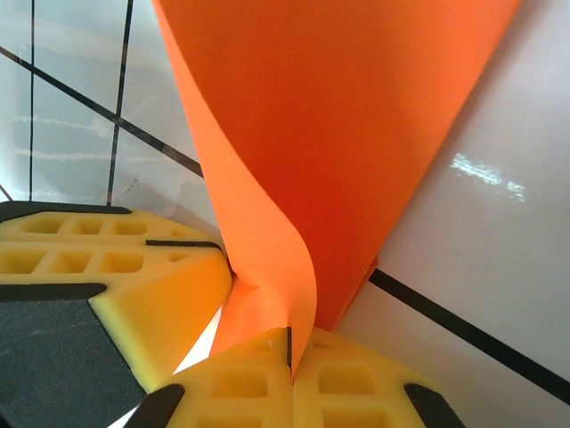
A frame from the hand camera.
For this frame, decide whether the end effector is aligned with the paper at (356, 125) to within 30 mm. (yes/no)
No.
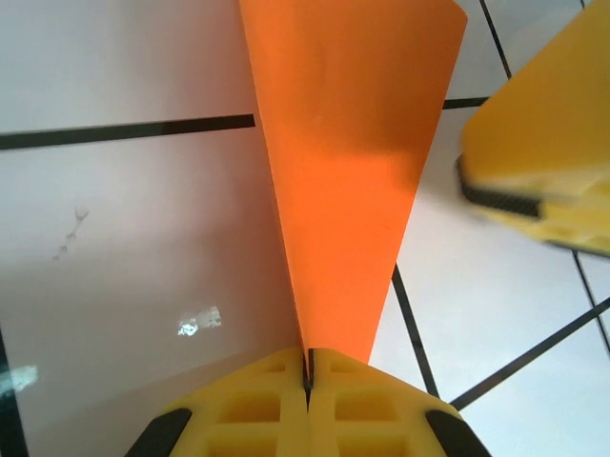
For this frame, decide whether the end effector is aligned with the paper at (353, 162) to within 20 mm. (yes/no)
No.
